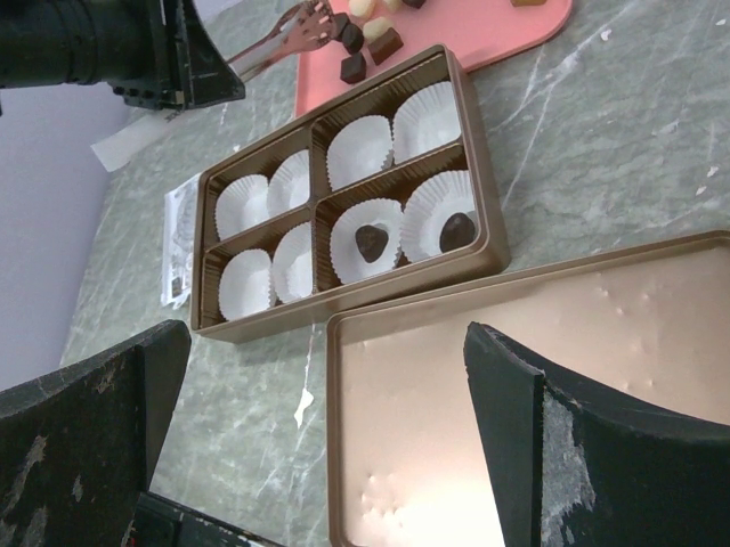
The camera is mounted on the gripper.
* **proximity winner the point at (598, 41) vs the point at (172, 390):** the point at (172, 390)
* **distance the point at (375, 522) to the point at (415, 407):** 0.097 meters
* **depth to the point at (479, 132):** 0.424 meters
